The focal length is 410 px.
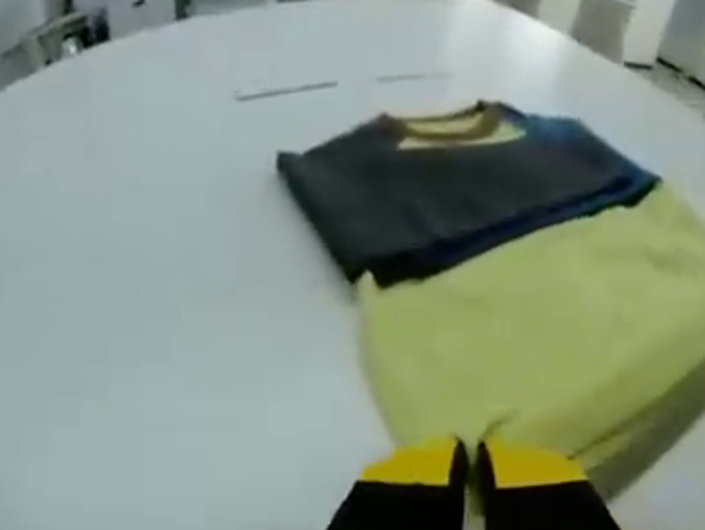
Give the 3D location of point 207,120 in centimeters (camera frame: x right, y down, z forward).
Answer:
(-17.2, -15.6, 42.5)

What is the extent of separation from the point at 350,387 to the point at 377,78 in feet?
1.36

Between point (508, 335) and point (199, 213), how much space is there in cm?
24.6

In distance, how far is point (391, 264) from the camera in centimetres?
25.6

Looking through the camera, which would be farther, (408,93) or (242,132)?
(408,93)

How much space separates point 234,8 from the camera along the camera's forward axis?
6.059ft

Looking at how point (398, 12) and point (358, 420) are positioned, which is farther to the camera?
point (398, 12)

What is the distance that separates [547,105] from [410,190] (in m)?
0.29

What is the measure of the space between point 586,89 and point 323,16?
0.55m

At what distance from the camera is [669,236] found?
0.27 metres

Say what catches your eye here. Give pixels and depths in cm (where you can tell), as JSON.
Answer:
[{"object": "folded grey-and-blue shirt", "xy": [454, 182], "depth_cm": 31.9}, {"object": "white worktop", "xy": [87, 316]}]

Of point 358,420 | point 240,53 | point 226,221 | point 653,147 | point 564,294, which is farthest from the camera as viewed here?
point 240,53

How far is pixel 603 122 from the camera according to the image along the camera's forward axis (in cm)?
43.1

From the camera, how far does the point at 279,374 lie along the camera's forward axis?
21.8cm

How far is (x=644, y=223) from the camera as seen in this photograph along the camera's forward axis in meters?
0.29

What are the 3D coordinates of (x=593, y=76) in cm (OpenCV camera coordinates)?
(39.7, -33.7, 56.7)

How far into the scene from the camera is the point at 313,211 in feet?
0.96

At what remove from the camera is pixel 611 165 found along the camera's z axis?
0.34m
